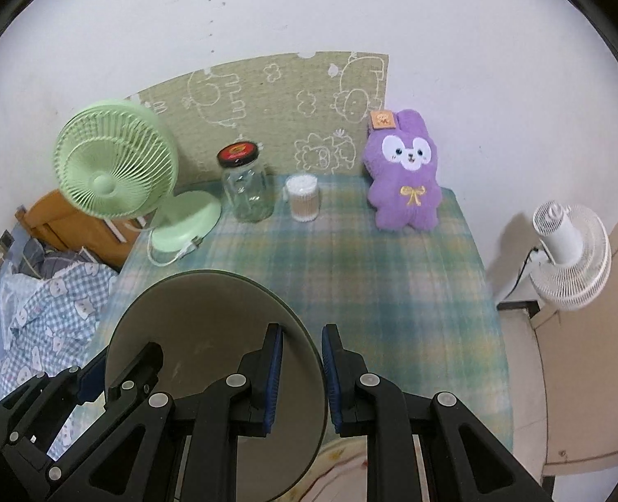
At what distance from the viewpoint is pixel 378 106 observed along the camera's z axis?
1.339ft

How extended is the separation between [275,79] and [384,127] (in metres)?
0.211

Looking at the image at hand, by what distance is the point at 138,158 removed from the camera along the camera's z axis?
0.857 feet

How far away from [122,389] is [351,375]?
0.352 ft

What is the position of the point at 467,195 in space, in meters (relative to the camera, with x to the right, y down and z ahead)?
(0.397, -0.146, 0.537)

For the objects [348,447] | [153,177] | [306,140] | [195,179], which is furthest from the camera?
[195,179]

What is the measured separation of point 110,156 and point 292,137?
1.125 feet

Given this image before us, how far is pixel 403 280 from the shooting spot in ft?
1.230

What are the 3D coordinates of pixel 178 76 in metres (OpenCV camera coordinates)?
(-0.246, -0.346, 0.357)

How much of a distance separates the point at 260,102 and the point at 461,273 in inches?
18.65

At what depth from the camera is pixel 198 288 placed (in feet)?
0.430

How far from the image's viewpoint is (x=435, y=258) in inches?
15.58

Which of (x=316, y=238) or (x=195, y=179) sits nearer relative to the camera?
(x=316, y=238)

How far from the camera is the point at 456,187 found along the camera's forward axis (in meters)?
0.524

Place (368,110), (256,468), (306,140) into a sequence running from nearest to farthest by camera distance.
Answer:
(256,468) < (368,110) < (306,140)

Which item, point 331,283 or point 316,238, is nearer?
point 331,283

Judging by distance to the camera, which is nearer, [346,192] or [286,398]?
[286,398]

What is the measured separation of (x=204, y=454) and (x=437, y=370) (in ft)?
1.081

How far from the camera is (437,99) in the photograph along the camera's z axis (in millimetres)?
373

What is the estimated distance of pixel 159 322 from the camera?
0.130m

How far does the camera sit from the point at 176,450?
55 mm

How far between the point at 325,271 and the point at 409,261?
142 millimetres

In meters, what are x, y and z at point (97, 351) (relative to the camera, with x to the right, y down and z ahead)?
(-0.387, 0.178, 0.314)
